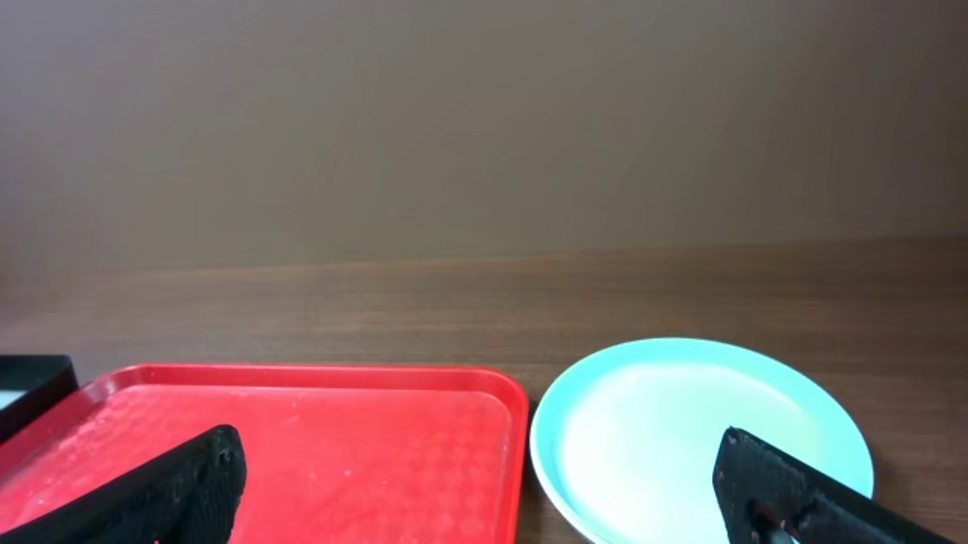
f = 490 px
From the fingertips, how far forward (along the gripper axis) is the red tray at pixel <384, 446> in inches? About 7.6 inches along the axis.
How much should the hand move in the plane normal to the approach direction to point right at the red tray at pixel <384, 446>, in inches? Move the gripper 2.7 inches to the left and 7.4 inches down.
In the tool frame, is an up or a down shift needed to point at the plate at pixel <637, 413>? In the gripper frame, pointing straight at the plate at pixel <637, 413> requires the gripper to move down.
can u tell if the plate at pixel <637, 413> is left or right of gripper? I'm going with right.
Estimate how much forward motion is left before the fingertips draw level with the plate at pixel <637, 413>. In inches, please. Approximately 7.9 inches.
